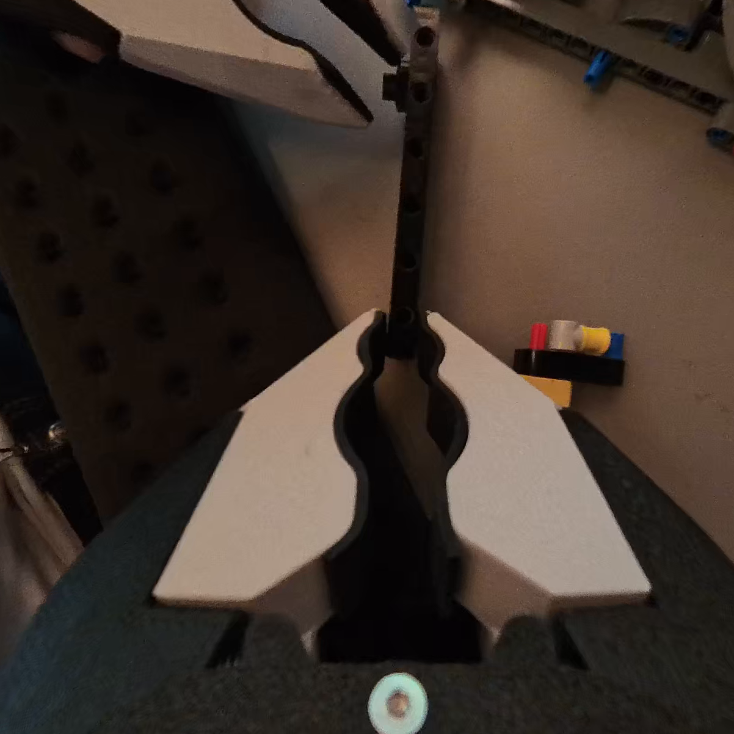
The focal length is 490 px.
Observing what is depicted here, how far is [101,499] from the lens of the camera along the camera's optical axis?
169 millimetres

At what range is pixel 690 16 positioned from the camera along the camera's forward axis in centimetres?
12.6

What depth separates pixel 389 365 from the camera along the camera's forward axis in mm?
166

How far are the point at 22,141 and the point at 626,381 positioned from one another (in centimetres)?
21.7

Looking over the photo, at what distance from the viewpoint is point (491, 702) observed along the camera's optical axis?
0.160 ft

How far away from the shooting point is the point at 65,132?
17.7cm

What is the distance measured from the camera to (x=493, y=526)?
71mm

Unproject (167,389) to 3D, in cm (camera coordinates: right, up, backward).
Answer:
(-6.2, -0.8, -16.4)

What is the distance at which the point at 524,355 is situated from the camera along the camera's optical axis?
0.471 ft

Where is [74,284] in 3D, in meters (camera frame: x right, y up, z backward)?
(-0.096, 0.027, -0.174)

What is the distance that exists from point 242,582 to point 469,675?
1.25 inches

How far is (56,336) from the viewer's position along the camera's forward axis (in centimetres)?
17.6

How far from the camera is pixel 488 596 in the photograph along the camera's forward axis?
0.068m

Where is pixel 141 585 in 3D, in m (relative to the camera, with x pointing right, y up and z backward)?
(-0.029, -0.029, -0.068)
